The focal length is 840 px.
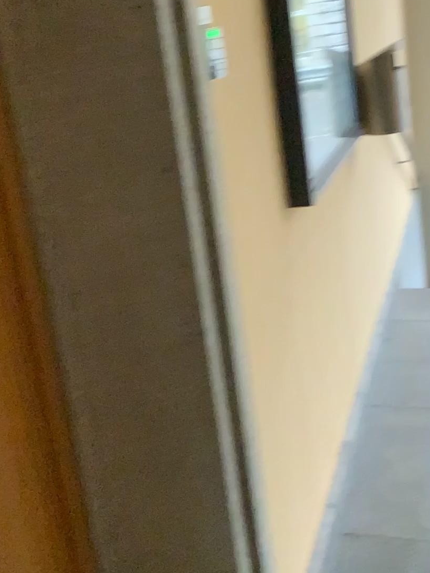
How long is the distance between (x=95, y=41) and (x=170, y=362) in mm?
498

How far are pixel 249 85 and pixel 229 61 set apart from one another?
0.10 meters

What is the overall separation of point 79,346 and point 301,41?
934 mm

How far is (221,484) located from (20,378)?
37 centimetres

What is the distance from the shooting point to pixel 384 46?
2874mm

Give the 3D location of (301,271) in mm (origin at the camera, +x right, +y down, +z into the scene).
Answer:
(203, -36, 1991)

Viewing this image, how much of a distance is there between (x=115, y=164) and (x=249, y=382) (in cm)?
43

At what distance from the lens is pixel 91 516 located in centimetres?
145

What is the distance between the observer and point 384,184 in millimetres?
3234

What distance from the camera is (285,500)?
6.04 ft

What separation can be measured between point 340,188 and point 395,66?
2.33 feet

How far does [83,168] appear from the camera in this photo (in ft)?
4.08

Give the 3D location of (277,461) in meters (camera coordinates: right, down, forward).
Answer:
(0.13, 0.36, 1.76)

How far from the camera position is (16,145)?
122cm

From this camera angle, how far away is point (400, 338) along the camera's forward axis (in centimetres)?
331

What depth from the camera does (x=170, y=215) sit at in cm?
125

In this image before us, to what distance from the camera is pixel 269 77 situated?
69.7 inches

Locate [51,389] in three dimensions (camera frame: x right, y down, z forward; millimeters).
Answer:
(-253, 159, 1350)
